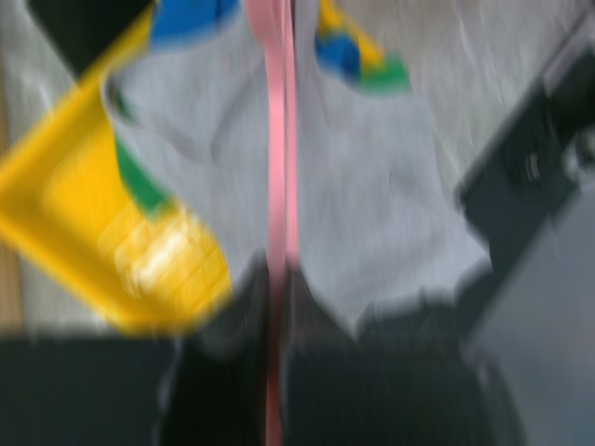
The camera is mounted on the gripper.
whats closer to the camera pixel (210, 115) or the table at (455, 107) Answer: pixel (210, 115)
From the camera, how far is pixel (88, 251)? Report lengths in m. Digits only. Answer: 0.384
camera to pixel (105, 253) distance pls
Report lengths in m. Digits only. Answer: 0.387
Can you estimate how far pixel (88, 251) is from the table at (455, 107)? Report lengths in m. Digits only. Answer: 0.462
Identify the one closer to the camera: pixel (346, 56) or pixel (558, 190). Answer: pixel (346, 56)
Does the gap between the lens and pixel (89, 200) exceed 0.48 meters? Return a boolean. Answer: False
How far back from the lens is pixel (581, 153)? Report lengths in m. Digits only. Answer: 0.466
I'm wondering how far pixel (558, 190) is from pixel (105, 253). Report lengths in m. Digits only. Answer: 0.556
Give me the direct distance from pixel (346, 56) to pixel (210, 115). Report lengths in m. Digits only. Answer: 0.148
